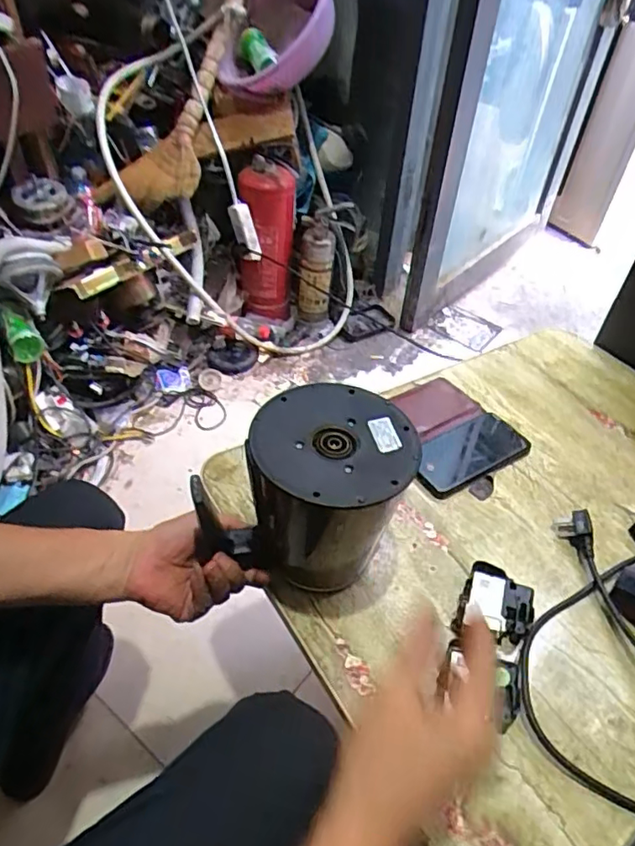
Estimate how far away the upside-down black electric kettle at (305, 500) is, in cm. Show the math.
Edges: (343, 383), (242, 567)
Actual size ≈ 19.9 cm
Apparent size = √((343 - 242)² + (567 - 383)²) = 210 px
Focal length ≈ 580 px
Distance from the camera = focal length × actual size / apparent size = 580 × 19.9 / 210 = 55.0 cm
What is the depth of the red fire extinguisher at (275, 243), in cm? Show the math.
Edges: (266, 160), (266, 318)
Actual size ≈ 40.6 cm
Apparent size = 318 - 160 = 158 px
Distance from the camera = focal length × actual size / apparent size = 580 × 40.6 / 158 = 149.0 cm
